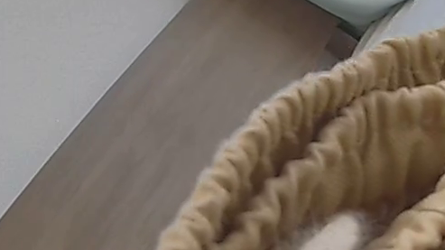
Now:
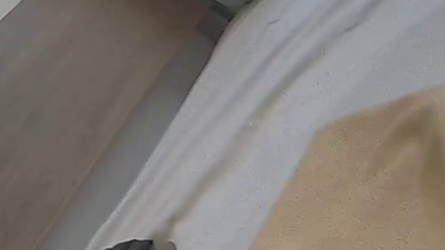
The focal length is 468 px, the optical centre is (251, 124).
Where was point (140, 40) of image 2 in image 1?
[277, 58]
